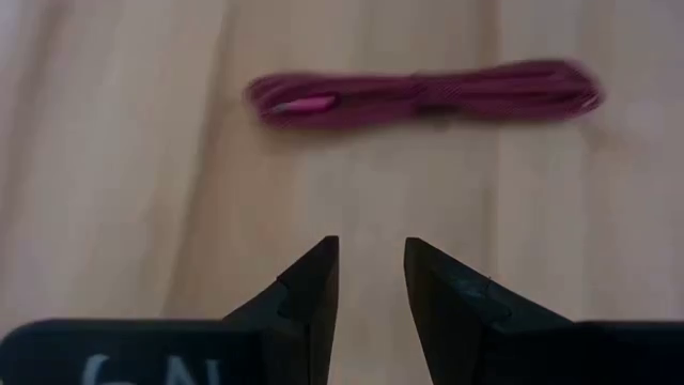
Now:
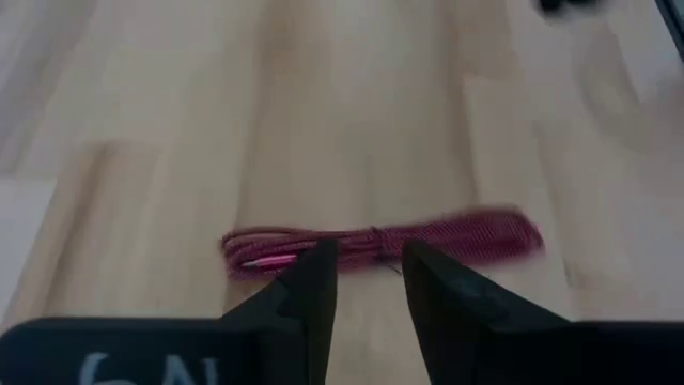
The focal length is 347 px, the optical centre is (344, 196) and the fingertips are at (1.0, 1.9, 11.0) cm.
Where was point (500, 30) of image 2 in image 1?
out of view
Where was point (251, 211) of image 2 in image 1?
[238, 42]
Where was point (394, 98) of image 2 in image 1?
out of view
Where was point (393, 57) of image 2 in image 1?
out of view
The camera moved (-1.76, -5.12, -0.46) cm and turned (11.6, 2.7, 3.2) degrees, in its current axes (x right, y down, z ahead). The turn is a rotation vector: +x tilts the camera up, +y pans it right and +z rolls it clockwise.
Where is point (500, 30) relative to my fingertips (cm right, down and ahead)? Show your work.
Same point in image 1: out of view, so can't triangulate
Estimated depth ≈ 27.2 cm
Right of the camera ≈ 12.4 cm
Down from the camera ≈ -13.1 cm
Offset = (right, down, depth) − fingertips = (12.4, -13.1, 27.2) − (1.0, 1.9, 11.0) = (11.4, -15.0, 16.2) cm
If I closed now, would that point be between the fingertips? no
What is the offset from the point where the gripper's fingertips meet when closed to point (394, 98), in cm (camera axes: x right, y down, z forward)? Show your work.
Same point in image 1: out of view, so can't triangulate
Estimated depth ≈ 23.0 cm
Right of the camera = (x − centre x) × depth ÷ focal length = (394 − 344) × 23.0 ÷ 347 = 3.3 cm
Down from the camera = (y − centre y) × depth ÷ focal length = (98 − 196) × 23.0 ÷ 347 = -6.5 cm
Offset = (right, down, depth) − fingertips = (3.3, -6.5, 23.0) − (1.0, 1.9, 11.0) = (2.3, -8.4, 12.0) cm
If I closed now, would that point be between the fingertips? no
